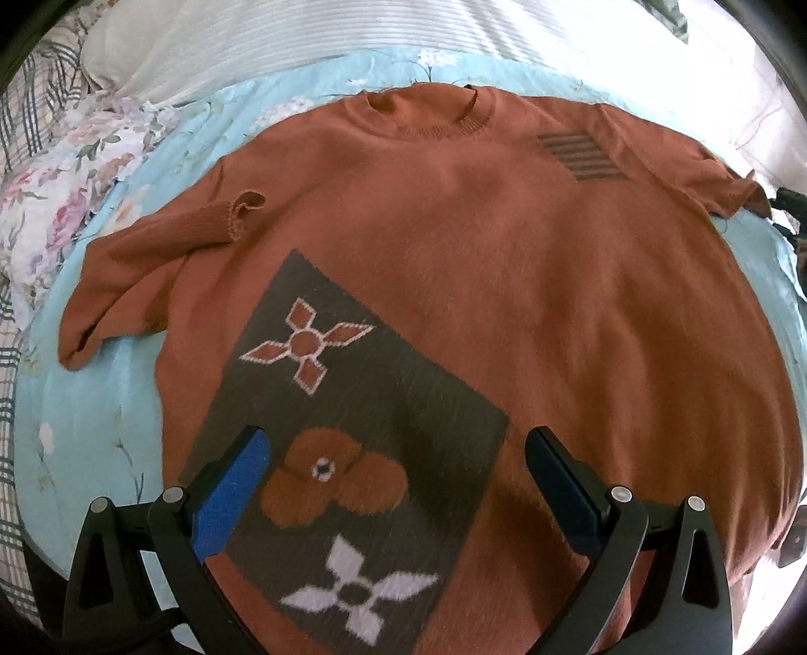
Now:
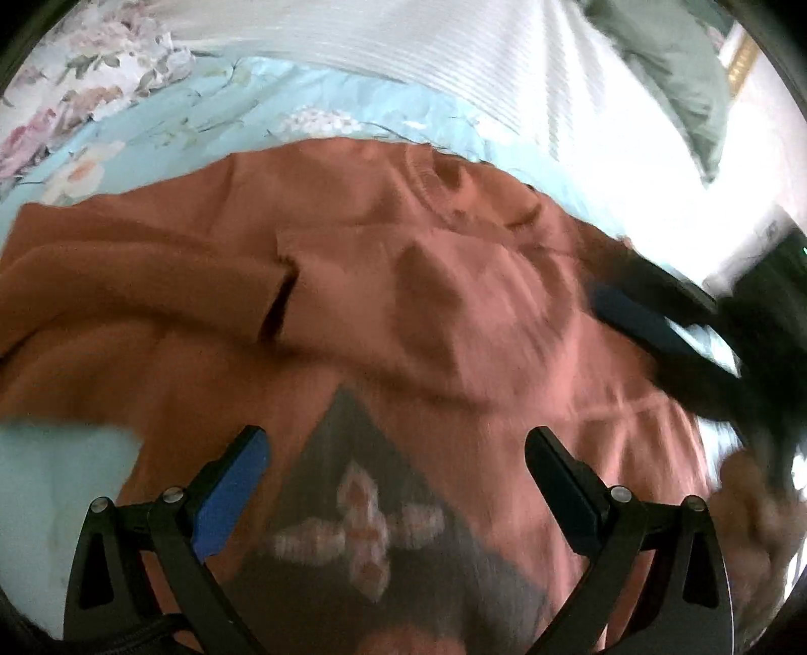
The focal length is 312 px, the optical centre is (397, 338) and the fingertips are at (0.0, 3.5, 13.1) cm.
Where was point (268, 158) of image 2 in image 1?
[244, 151]
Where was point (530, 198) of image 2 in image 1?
[466, 93]
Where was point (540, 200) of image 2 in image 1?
[480, 92]
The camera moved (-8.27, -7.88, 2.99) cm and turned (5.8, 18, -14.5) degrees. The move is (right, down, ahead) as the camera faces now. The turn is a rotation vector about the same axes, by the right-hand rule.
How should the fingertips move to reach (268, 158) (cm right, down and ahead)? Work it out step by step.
In image 1: (244, 151)
Lens distortion: too large to triangulate
Estimated depth ≈ 18.1 cm
Right of the camera ≈ -9.2 cm
Down from the camera ≈ -12.8 cm
From the fingertips = (right, down, depth) - fingertips = (-9.2, -12.8, 18.1) - (0.0, 3.5, 13.1) = (-9.2, -16.3, 5.0) cm
Between the fingers? no
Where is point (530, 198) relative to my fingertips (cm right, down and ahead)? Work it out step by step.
In image 1: (466, 93)
Lens distortion: too large to triangulate
Estimated depth ≈ 26.3 cm
Right of the camera ≈ 13.1 cm
Down from the camera ≈ -13.7 cm
From the fingertips = (right, down, depth) - fingertips = (13.1, -13.7, 26.3) - (0.0, 3.5, 13.1) = (13.1, -17.2, 13.2) cm
Between the fingers? no
